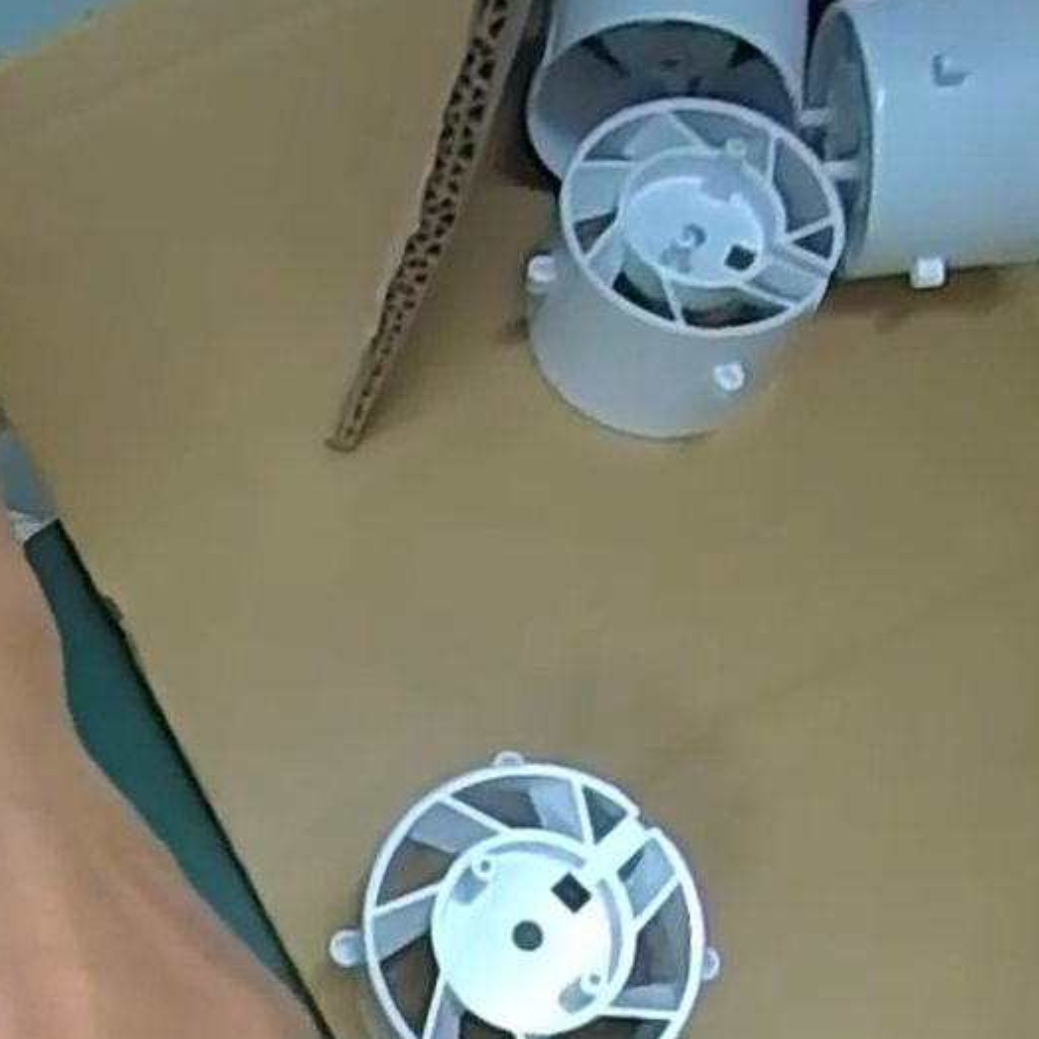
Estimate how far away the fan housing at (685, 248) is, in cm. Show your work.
Edge pixels: (685, 99), (685, 438)
Actual size ≈ 6.1 cm
Size in pixels = 438 − 99 = 339 px
Focal length ≈ 1570 px
Distance from the camera = focal length × actual size / size in pixels = 1570 × 6.1 / 339 = 28.3 cm
